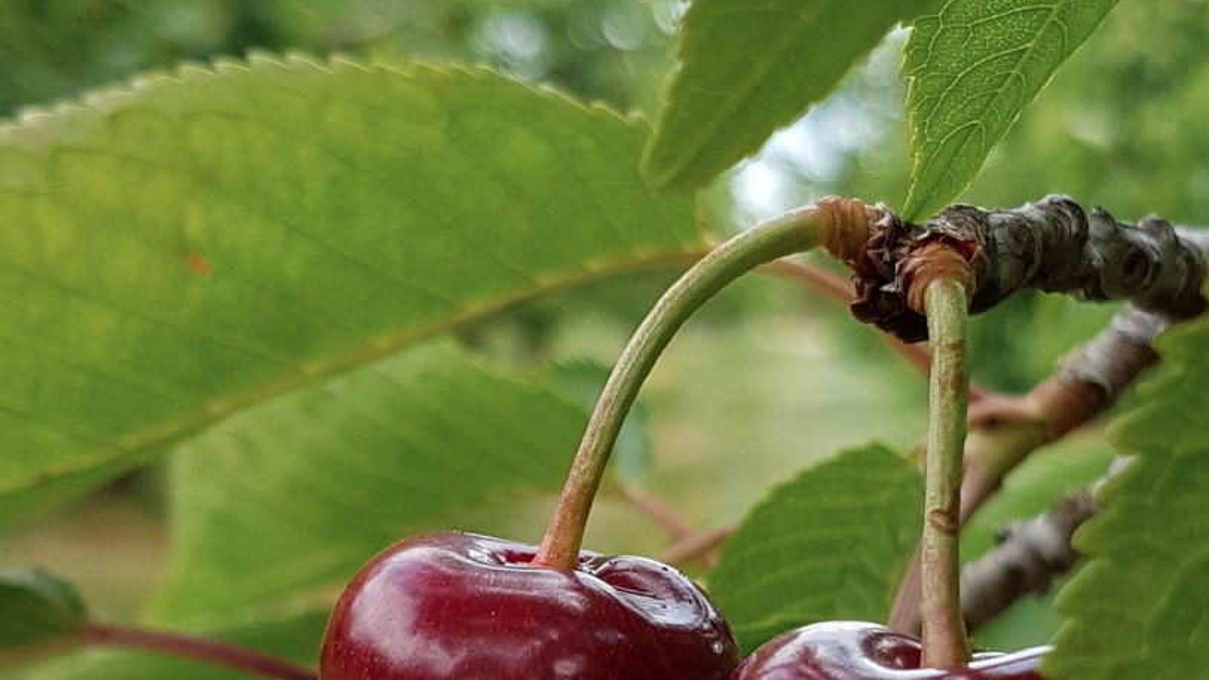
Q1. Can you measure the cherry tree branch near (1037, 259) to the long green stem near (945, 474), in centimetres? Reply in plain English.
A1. It comes to 2.5 centimetres.

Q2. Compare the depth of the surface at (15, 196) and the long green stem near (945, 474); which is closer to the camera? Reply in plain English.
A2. the long green stem near (945, 474)

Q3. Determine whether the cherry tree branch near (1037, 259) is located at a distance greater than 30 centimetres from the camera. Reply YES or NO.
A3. NO

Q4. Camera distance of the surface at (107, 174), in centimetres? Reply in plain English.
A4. Depth: 18.0 centimetres.

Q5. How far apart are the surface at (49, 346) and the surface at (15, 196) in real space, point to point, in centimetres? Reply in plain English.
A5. Approximately 1.4 centimetres.

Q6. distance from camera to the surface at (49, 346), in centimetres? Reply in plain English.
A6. It's 18.5 centimetres away.

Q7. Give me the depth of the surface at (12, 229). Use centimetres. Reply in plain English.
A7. That's 17.9 centimetres.

